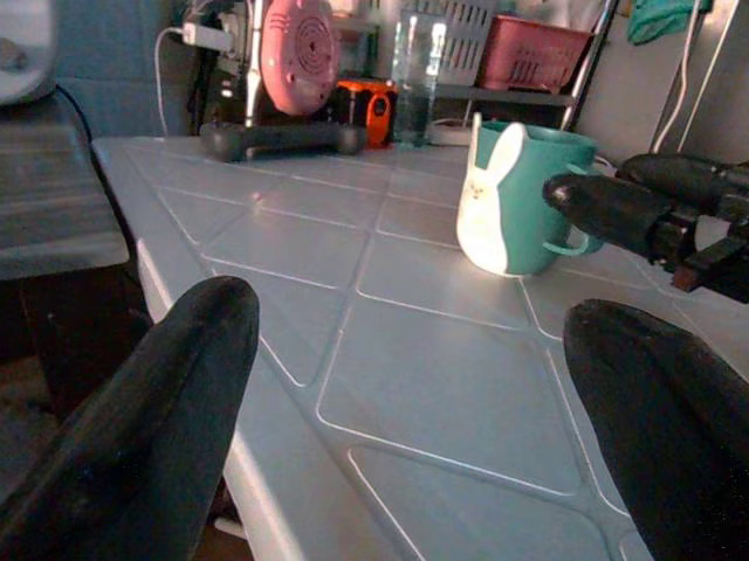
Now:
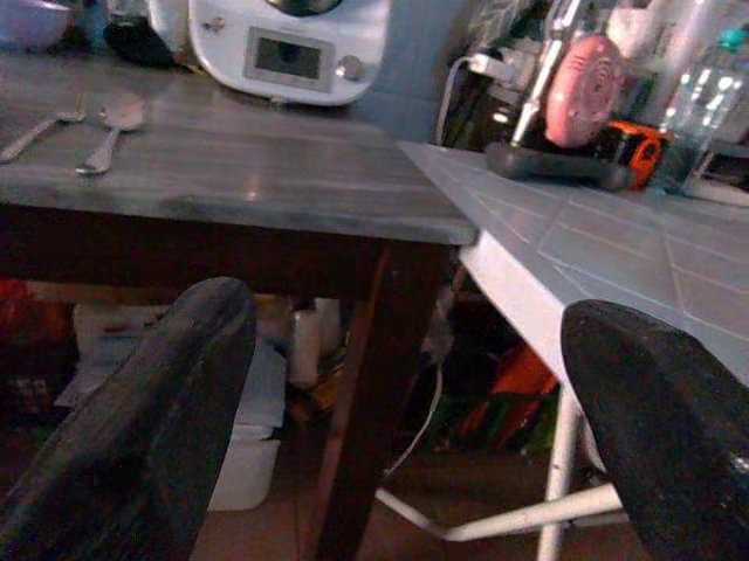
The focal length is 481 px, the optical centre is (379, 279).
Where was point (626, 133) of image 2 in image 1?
[353, 91]
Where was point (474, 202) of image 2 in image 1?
[154, 203]
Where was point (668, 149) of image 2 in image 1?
[400, 101]
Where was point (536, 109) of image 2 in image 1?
[259, 77]
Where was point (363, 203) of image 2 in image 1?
out of view
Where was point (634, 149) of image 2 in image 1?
[365, 106]
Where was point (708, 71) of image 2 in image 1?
[415, 19]
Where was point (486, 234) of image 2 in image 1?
[139, 246]
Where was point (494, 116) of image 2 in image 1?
[222, 91]
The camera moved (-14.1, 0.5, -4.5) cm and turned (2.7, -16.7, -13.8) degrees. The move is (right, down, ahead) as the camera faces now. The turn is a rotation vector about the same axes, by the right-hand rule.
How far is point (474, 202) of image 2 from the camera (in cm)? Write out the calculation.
Match in image 1: (154, 203)
Lens distortion: small
Corrected for the turn = (154, 203) rotated by (-2.7, 16.7, 13.8) degrees = (327, 200)
Disparity in x = 327 − 474 = -147 px
Pixels from centre = 327 − 379 = -52 px
Depth = (focal length × move right − pixels from centre × move ahead) ÷ disparity = (481 × (-14.1) − (-52) × (-4.5)) ÷ (-147) = (-6782.1 − 234) ÷ (-147) = -7016.1 ÷ (-147) = 47.7 cm
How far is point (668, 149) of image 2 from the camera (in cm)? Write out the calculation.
Match in image 1: (400, 101)
Lens distortion: small
Corrected for the turn = (400, 101) rotated by (-2.7, 16.7, 13.8) degrees = (586, 143)
Disparity in x = 586 − 668 = -82 px
Pixels from centre = 586 − 379 = 207 px
Depth = (focal length × move right − pixels from centre × move ahead) ÷ disparity = (481 × (-14.1) − 207 × (-4.5)) ÷ (-82) = (-6782.1 − (-931.5)) ÷ (-82) = -5850.6 ÷ (-82) = 71.3 cm
